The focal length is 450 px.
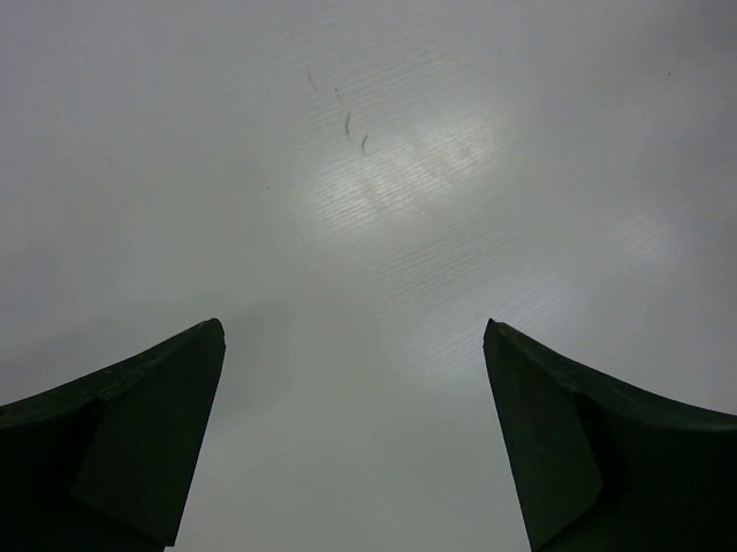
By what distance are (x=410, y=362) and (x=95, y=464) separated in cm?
28.8

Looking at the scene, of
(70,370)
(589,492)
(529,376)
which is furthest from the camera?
(70,370)

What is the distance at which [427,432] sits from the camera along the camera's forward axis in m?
0.37

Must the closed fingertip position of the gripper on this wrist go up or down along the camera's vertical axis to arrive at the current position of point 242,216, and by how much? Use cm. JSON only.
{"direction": "up", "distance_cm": 5.9}

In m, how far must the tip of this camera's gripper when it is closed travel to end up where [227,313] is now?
0.19

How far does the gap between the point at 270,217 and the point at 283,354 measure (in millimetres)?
98

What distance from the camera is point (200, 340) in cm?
13.1

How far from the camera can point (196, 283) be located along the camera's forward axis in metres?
0.30

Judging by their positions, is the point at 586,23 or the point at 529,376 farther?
the point at 586,23

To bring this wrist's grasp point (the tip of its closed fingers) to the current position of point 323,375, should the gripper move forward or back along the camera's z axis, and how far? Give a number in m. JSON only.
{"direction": "forward", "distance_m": 0.187}

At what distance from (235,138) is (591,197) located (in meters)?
0.29

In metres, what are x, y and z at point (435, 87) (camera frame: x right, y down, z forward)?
(0.047, -0.142, 0.338)

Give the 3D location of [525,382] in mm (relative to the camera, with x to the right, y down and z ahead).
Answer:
(37, 26, 110)

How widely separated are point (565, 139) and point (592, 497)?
35.6cm

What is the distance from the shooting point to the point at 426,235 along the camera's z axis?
349mm

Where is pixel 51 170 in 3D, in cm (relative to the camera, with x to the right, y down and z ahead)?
(-19.8, -6.5, 27.5)

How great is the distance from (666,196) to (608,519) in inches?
16.73

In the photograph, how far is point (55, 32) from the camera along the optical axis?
0.27 metres

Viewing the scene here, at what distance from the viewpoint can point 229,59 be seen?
0.975 ft

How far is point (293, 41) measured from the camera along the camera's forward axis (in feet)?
1.01

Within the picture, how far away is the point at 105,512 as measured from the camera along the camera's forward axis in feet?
0.28

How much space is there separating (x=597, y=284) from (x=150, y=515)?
391mm

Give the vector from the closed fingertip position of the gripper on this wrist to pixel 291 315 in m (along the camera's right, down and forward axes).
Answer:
(-0.051, 0.010, 0.176)

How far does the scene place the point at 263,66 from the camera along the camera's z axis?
0.30 metres

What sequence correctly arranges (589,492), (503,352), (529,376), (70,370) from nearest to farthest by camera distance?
(589,492) → (529,376) → (503,352) → (70,370)

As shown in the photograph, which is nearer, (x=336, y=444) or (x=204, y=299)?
(x=204, y=299)

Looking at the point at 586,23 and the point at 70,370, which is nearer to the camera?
the point at 70,370
